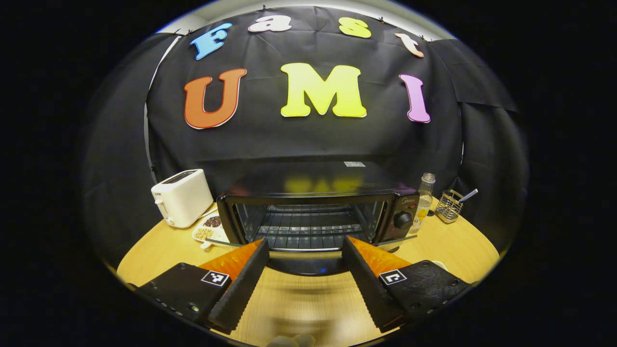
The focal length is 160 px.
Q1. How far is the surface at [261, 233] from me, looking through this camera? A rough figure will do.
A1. 30 cm.

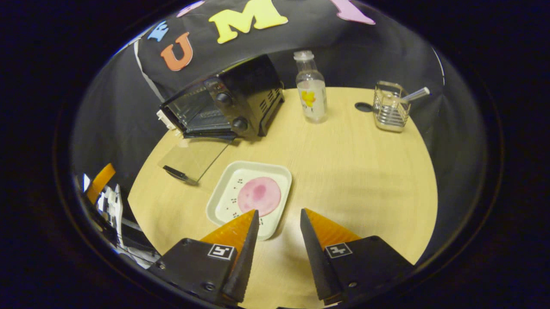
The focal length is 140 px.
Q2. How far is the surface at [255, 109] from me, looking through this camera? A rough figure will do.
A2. 28 cm.

